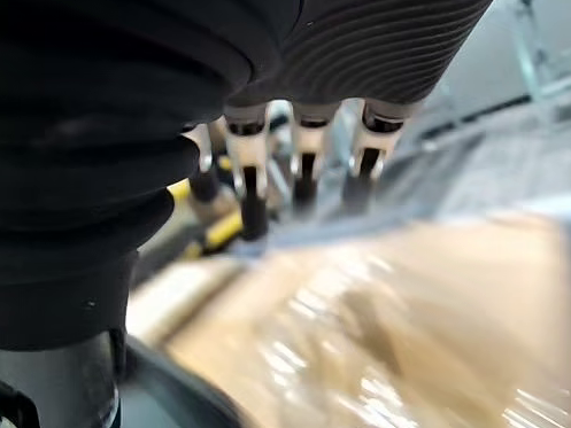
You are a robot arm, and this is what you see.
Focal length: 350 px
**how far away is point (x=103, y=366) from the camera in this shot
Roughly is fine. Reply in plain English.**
Roughly 8 cm.

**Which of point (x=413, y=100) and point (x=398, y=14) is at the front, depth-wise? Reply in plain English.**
I'd say point (x=398, y=14).

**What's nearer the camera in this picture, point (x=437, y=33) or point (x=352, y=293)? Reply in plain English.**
Looks like point (x=437, y=33).

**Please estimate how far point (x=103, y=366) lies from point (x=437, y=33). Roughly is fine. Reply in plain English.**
That's roughly 10 cm.

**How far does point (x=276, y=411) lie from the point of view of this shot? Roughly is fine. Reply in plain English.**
About 13 cm.

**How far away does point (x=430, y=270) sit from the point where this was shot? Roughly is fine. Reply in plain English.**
I'd estimate 16 cm.

